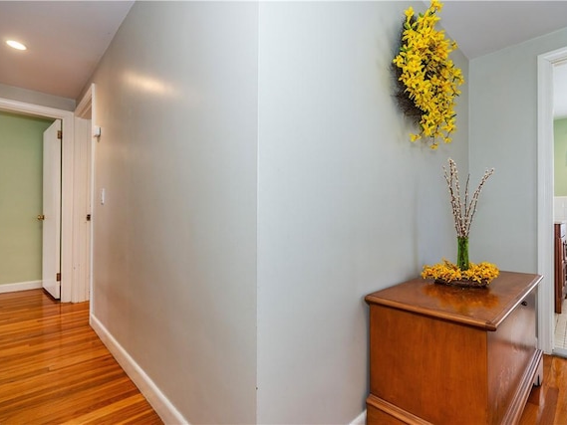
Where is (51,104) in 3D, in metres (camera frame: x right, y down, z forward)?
(-2.49, -1.17, 3.31)

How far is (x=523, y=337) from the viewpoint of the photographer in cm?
143

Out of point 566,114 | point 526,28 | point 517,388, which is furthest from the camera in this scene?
point 566,114

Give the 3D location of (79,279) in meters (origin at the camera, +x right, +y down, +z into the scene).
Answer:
(-2.27, 0.74, 3.43)

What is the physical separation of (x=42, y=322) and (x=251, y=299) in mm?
2845

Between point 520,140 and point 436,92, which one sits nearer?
point 436,92

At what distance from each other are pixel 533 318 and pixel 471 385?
3.09 ft

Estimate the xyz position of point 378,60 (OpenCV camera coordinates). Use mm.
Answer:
(446, -716, 1395)

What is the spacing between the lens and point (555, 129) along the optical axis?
4.27 m

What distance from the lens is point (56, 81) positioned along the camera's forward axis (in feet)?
9.72

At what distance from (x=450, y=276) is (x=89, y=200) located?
143 inches

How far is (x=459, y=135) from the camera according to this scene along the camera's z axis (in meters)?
2.27

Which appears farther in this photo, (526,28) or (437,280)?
(526,28)

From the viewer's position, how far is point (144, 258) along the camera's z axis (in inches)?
64.6

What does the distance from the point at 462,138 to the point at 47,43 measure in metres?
3.24

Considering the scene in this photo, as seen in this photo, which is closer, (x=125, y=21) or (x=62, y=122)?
(x=125, y=21)

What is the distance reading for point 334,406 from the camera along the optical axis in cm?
117

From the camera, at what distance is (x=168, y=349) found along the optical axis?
1410 millimetres

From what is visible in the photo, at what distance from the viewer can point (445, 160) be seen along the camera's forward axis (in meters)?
2.03

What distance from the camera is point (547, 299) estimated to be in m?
2.07

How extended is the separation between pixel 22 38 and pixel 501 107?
3609 millimetres

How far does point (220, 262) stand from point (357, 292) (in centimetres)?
60

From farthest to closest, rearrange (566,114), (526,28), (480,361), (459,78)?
(566,114)
(526,28)
(459,78)
(480,361)
